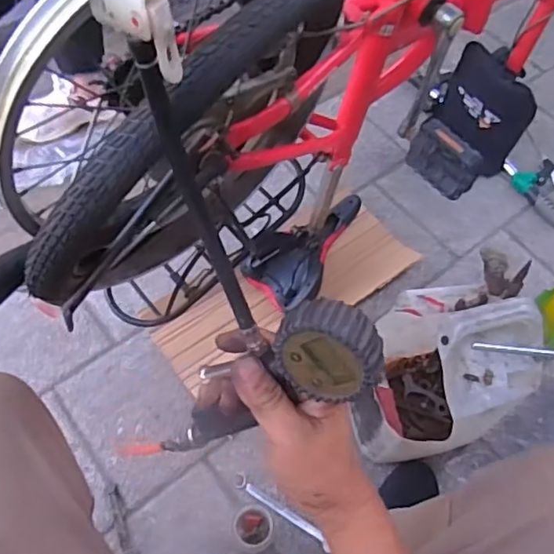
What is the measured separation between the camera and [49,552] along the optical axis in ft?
1.593

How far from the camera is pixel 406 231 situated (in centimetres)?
120.1

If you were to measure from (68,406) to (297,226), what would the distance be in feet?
1.606

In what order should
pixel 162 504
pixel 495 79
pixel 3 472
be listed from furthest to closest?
pixel 495 79
pixel 162 504
pixel 3 472

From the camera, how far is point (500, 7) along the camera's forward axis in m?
1.352

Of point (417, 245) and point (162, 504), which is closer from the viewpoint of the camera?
point (162, 504)

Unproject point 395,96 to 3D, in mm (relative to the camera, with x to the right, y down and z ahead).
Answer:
(245, -373, 1183)

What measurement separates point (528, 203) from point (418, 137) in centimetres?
27.0

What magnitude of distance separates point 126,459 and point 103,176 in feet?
2.230

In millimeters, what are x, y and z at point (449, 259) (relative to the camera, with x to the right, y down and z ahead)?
(341, -35, 1145)

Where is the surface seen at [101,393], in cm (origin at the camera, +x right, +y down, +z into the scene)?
(-29.2, 19.4, 99.3)

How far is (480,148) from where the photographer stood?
1215 millimetres

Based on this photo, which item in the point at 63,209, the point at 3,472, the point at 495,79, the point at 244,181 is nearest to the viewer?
the point at 63,209

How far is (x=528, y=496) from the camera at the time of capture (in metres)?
0.461

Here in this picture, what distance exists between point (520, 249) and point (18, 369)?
97.4 cm

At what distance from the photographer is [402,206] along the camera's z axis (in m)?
1.207

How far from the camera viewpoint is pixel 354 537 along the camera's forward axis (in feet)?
1.323

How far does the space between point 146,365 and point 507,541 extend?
68.6 cm

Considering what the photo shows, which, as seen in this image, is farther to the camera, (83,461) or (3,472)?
(83,461)

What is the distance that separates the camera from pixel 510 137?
116.7 cm

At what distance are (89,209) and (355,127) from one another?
51.9 cm

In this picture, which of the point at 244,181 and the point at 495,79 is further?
the point at 495,79

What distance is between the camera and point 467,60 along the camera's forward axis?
1.142m
